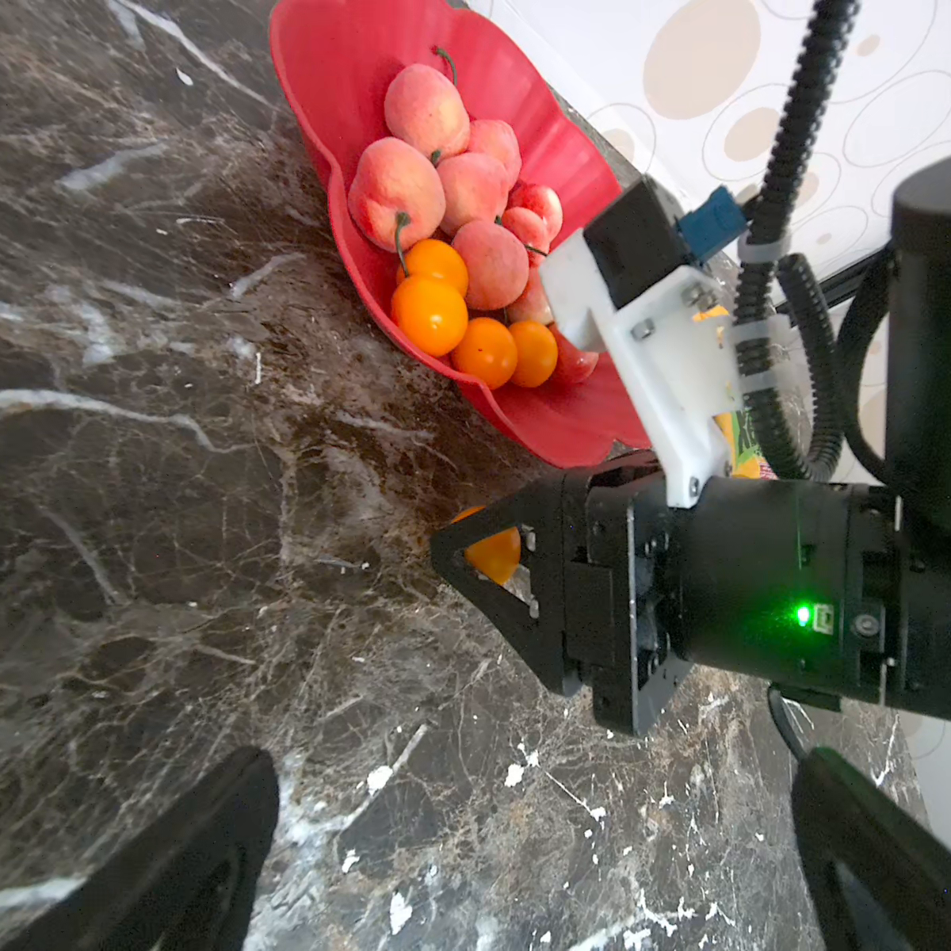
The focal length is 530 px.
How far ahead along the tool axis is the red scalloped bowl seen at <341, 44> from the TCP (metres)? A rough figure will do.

about 0.22 m

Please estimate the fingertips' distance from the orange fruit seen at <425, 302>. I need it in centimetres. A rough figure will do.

about 17 cm

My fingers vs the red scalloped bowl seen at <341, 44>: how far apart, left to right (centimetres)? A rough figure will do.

8 cm to the left

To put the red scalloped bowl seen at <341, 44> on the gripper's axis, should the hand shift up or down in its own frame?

up

